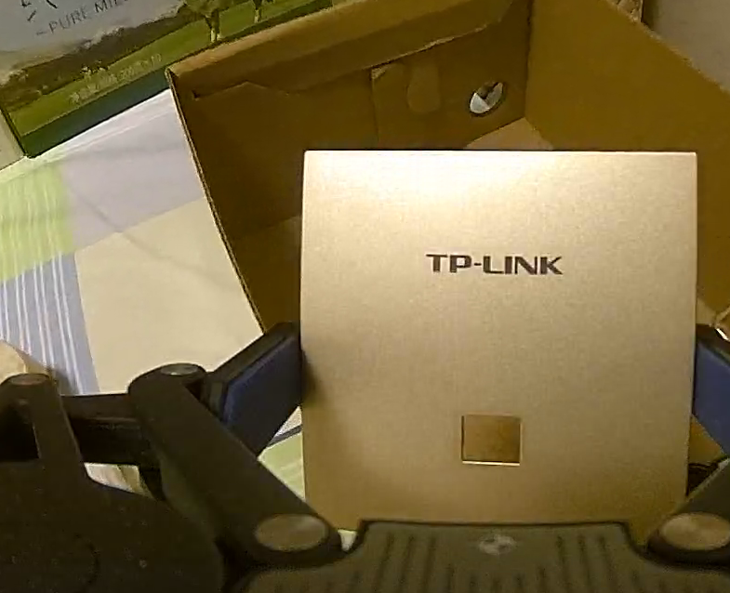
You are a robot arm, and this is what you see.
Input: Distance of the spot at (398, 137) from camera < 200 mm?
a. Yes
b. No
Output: b
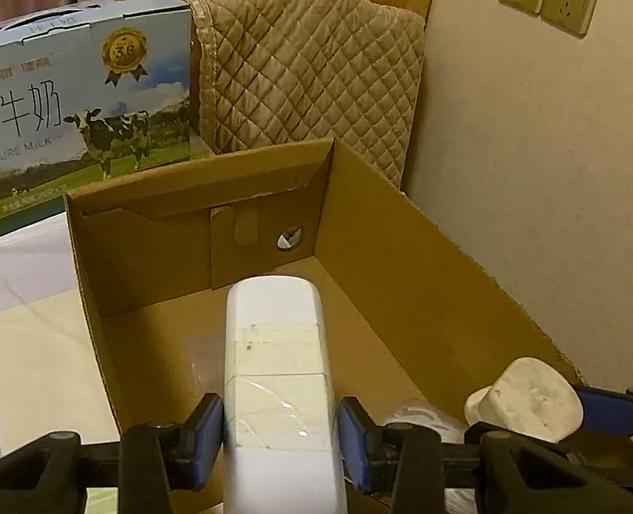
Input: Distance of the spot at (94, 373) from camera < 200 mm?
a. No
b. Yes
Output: a
